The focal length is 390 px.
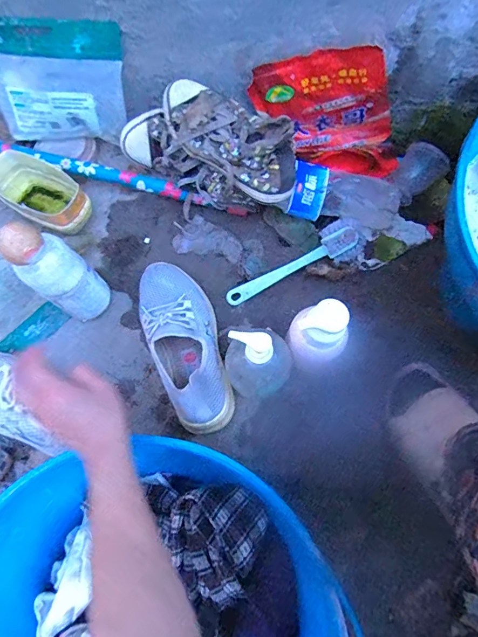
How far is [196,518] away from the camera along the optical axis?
0.41 m

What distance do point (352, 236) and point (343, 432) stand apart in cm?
27.5

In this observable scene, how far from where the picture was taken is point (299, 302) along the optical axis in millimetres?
570

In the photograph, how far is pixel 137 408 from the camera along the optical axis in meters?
0.53

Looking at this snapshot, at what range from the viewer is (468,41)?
0.48 meters

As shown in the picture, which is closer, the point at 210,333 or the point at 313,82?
the point at 210,333

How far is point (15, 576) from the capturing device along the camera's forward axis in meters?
0.46

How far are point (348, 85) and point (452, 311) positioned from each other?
35.0 cm

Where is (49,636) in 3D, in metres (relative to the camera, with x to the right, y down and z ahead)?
(-0.213, 0.358, 0.442)

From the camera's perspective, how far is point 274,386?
486mm

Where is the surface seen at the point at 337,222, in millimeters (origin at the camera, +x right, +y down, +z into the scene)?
(143, -139, 566)

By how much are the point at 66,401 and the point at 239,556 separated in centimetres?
23.9

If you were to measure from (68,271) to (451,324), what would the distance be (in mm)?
513

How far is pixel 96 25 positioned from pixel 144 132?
0.14 metres

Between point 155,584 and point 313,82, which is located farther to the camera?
point 313,82

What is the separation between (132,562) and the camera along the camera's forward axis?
0.883 feet

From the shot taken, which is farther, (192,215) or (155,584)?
(192,215)

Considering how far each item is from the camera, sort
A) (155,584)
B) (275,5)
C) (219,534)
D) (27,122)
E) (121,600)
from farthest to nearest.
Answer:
(27,122)
(275,5)
(219,534)
(155,584)
(121,600)

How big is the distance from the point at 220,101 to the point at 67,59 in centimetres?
21.8

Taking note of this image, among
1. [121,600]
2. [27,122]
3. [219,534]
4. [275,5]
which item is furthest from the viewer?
[27,122]

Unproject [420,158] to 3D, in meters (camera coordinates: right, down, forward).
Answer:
(0.263, -0.233, 0.571)

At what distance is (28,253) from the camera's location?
15.71 inches

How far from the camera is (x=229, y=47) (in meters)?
0.53
